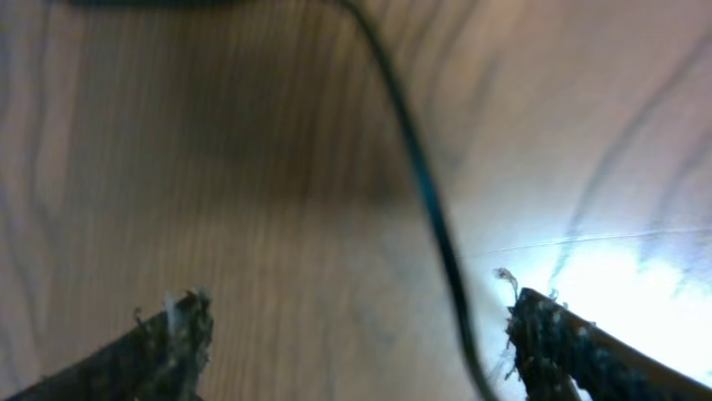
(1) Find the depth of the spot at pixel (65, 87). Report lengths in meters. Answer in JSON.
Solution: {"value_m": 0.170}
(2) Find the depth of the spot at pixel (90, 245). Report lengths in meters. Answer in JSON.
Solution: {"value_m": 0.183}
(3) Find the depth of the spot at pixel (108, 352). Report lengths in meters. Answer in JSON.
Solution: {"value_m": 0.069}
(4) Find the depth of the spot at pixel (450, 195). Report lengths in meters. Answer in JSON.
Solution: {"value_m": 0.147}
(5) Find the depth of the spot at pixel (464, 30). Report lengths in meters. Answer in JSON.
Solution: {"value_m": 0.136}
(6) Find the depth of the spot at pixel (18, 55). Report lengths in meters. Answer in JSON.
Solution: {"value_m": 0.171}
